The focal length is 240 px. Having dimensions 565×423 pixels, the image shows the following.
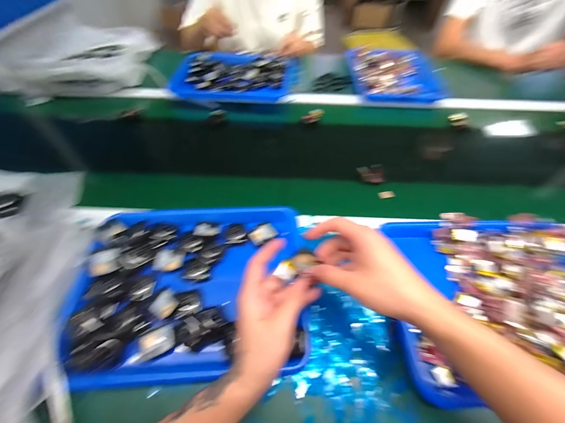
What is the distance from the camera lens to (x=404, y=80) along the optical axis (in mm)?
697

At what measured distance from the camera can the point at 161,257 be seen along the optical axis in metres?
0.39

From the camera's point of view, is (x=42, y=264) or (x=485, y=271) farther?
(x=485, y=271)

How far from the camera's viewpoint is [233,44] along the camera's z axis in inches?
35.10

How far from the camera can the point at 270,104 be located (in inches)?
25.61

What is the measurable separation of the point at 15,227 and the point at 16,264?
0.146ft

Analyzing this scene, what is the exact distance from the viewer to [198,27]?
0.74 m

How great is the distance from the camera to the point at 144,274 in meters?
0.37

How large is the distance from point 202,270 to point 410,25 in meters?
2.75

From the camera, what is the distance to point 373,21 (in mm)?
2069

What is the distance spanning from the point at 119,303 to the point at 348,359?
33.2 centimetres

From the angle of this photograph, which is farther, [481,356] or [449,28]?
[449,28]

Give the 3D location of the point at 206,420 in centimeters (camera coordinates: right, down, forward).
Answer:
(-7.1, 19.5, 22.4)

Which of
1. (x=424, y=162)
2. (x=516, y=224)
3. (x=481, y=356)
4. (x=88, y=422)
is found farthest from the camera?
(x=424, y=162)

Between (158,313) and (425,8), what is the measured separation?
2940 millimetres

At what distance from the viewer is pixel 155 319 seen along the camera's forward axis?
33.9 centimetres

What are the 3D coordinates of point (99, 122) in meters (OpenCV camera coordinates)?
(-0.611, -0.297, 0.804)

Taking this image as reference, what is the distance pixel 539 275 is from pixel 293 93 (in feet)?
2.05

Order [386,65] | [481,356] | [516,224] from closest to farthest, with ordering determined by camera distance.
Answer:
[481,356]
[516,224]
[386,65]

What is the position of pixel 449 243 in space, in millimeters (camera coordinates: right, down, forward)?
(281, 54, 406)

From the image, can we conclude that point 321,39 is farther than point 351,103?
Yes

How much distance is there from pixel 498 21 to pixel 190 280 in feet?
4.08

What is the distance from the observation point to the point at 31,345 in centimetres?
28.5
